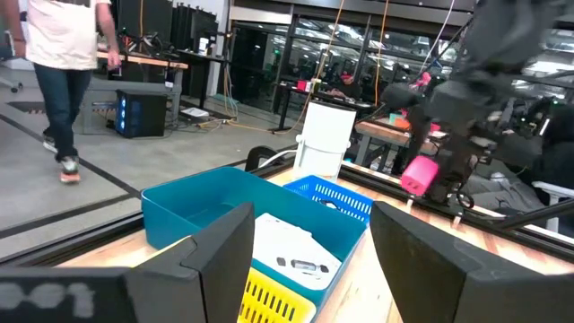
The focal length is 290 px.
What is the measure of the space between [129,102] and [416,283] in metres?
3.316

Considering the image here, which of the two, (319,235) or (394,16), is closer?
(319,235)

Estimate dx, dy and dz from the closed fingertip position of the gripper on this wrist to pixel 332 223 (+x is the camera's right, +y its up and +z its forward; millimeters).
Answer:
(55, -70, 330)

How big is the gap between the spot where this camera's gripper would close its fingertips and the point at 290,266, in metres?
0.252

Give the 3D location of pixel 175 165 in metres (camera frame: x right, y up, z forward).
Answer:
(-1.040, -0.009, 2.653)

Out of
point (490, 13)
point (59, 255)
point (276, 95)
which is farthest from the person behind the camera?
point (276, 95)

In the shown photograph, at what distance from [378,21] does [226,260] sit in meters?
4.438

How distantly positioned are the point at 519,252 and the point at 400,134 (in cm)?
147.9

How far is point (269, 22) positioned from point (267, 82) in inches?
33.66

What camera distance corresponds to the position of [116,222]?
37.2 cm

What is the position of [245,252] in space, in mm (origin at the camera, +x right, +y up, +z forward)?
(-14, -28, 91)

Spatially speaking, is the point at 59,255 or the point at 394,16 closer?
the point at 59,255

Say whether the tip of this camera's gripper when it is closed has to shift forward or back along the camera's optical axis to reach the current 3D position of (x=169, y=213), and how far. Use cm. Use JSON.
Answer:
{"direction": "forward", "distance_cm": 21.7}

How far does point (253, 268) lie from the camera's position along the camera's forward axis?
28.1 centimetres

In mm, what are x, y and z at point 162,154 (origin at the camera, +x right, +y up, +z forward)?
(-1232, 95, 2829)

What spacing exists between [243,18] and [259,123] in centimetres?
161.4

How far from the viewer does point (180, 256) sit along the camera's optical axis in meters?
0.065

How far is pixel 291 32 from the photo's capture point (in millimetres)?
4218

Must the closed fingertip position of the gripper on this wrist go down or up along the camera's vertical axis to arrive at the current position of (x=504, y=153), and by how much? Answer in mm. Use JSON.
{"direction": "up", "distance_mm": 31}

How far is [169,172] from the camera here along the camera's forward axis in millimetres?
2487

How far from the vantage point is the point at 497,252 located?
0.565 metres

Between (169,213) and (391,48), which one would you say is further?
(391,48)

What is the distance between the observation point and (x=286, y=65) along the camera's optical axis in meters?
4.352

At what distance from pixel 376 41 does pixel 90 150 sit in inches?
142.00

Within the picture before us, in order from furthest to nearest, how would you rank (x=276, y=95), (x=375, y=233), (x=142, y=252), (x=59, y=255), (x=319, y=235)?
(x=276, y=95), (x=319, y=235), (x=142, y=252), (x=59, y=255), (x=375, y=233)

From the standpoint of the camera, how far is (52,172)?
207.3 cm

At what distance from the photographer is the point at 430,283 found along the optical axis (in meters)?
0.070
